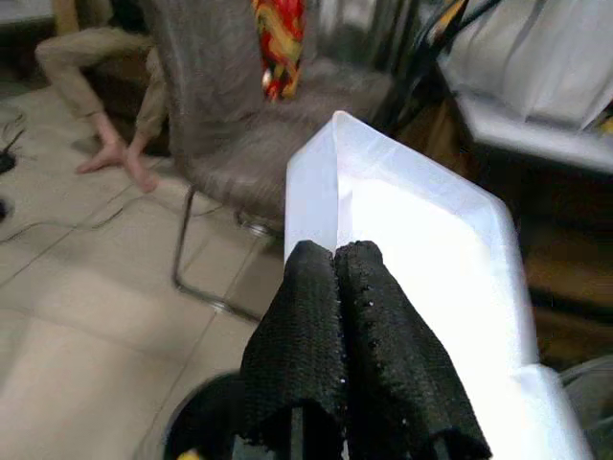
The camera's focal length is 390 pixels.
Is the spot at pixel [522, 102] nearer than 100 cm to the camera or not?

yes

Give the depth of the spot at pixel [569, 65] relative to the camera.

44.0 cm

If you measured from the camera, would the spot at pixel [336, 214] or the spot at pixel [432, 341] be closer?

the spot at pixel [432, 341]

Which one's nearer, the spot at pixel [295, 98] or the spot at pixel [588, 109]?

the spot at pixel [588, 109]

